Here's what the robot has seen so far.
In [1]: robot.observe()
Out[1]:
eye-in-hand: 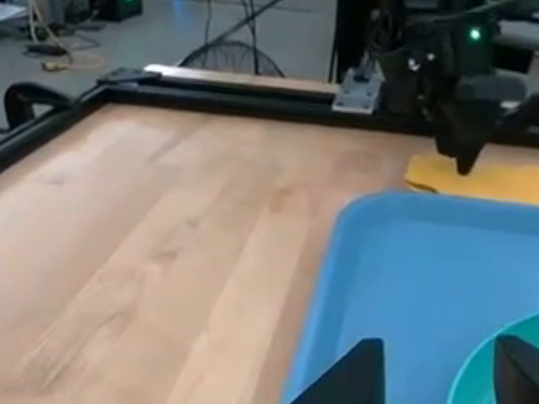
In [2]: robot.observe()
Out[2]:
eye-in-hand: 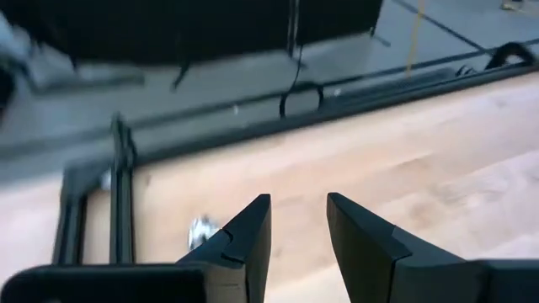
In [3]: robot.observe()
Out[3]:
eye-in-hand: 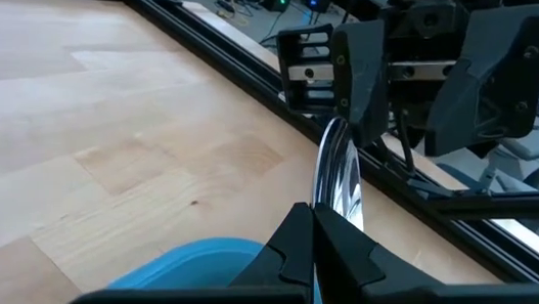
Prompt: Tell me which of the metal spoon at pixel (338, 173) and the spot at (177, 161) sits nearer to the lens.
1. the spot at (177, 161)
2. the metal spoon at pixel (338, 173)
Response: 2

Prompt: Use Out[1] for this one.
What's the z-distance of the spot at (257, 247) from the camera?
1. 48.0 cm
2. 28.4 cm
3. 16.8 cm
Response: 1

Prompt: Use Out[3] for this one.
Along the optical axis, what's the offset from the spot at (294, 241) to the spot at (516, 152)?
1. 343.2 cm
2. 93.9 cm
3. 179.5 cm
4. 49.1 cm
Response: 4

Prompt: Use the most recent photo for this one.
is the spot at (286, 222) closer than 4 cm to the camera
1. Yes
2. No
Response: 2

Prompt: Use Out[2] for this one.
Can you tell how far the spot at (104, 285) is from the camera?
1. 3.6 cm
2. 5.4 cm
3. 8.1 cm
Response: 1

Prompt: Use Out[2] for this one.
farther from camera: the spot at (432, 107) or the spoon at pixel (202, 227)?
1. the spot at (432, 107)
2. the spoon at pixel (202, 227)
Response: 1

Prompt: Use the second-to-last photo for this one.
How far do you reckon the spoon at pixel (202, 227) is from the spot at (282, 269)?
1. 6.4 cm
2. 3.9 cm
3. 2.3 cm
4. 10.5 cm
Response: 4

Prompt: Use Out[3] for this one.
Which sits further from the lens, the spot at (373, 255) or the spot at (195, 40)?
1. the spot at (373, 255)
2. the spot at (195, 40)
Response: 2

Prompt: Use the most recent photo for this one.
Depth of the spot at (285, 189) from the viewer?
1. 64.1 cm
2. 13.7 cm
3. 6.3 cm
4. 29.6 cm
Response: 4

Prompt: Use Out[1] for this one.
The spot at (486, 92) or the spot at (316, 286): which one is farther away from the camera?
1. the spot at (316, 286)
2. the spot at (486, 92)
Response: 2

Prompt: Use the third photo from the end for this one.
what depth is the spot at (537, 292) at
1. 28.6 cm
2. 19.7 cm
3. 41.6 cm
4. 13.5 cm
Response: 3

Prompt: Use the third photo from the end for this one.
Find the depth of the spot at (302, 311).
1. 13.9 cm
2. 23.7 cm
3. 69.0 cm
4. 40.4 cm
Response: 4

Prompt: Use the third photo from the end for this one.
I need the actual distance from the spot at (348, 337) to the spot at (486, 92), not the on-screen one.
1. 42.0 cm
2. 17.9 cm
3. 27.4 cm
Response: 3

